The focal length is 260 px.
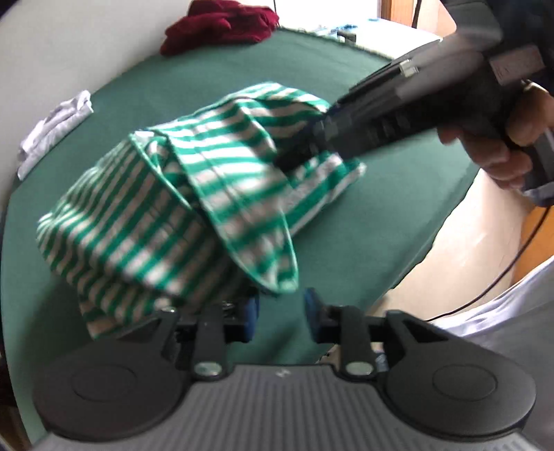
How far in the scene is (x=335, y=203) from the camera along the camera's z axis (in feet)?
0.71

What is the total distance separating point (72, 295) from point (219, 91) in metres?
0.35

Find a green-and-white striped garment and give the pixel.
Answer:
(194,201)

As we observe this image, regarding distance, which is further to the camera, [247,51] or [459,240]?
[459,240]

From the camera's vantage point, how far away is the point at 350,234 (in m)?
0.20

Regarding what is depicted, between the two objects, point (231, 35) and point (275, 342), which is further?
point (231, 35)

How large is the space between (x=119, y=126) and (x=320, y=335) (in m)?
0.47

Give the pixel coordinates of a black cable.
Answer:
(512,264)

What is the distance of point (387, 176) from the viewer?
0.742ft

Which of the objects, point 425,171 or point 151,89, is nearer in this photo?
point 425,171

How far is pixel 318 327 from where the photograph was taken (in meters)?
0.09

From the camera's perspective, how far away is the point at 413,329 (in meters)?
0.08

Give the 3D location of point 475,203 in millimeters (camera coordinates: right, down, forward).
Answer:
(912, -133, 993)

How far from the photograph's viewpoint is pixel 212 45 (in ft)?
1.61

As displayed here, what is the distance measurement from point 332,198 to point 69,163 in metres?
0.48

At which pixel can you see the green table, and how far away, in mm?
(398, 194), 214 mm

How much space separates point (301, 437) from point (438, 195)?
0.23 metres

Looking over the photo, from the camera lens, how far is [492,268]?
0.84 metres

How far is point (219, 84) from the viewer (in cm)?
36.7

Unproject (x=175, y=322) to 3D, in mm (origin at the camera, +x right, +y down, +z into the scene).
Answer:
(-40, 33, 83)
